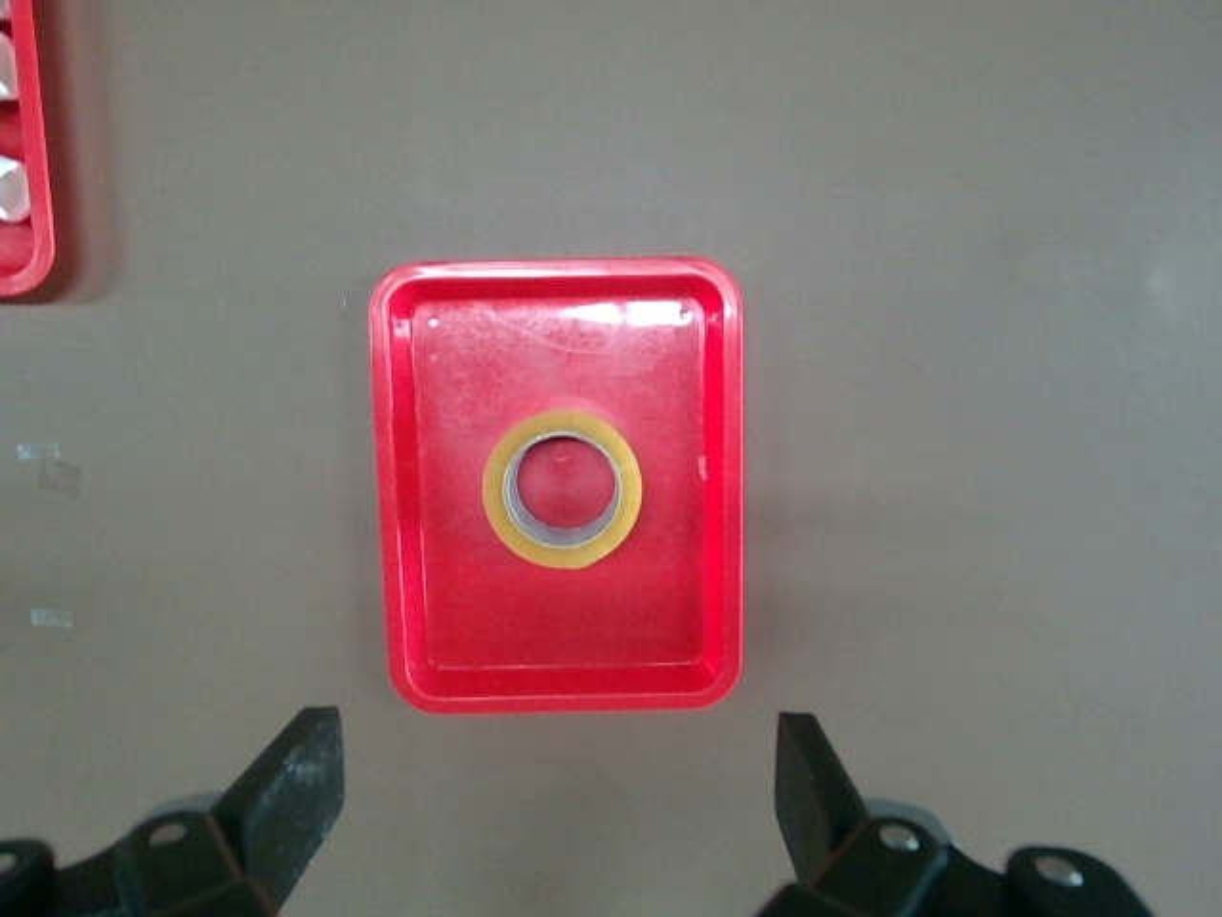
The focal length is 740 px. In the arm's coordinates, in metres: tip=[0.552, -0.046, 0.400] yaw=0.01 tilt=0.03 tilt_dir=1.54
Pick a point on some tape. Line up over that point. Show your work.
Tape: pixel (564, 554)
Where the gripper would land: (596, 493)
Gap right in the picture ≈ -0.022 m
Gap up in the picture ≈ -0.037 m
Picture right, in the arm's axes = (cos(yaw), sin(yaw)) = (cos(0.01), sin(0.01)) = (1.000, 0.010)
Picture up, in the arm's axes = (-sin(yaw), cos(yaw)) = (-0.010, 1.000)
Move = gap right × picture right + gap up × picture up = -0.022 × (1.000, 0.010) + (-0.037) × (-0.010, 1.000) = (-0.022, -0.037) m
Goal = tip + move = (0.552, -0.046) + (-0.022, -0.037) = (0.530, -0.083) m
Distance to move = √((-0.022)² + (-0.037)²) = 0.043 m
Lined up to begin with (within 0.02 m)? 0.043 ≥ 0.02, so no
